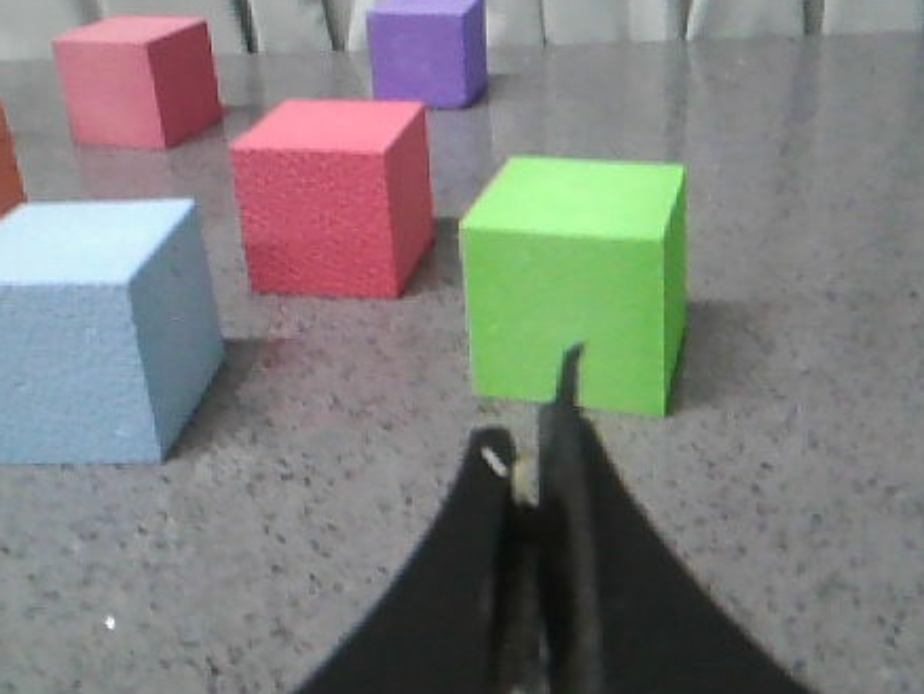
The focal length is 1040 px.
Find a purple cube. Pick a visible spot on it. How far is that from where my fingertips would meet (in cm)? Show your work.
Where the fingertips would meet: at (542, 505), depth ~ 11.7 cm
Purple cube: at (426, 32), depth ~ 61.2 cm
Forward = object depth - fingertip depth = 61.2 - 11.7 = 49.5 cm
Right of the fingertips ~ -5.6 cm
Down from the fingertips ~ -14.1 cm
Straight-line distance = sqrt(forward**2 + right**2 + down**2) = sqrt(49.5**2 + (-5.6)**2 + (-14.1)**2) = 51.8 cm
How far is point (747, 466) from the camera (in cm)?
29.4
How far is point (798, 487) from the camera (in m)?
0.284
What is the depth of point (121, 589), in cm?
26.1
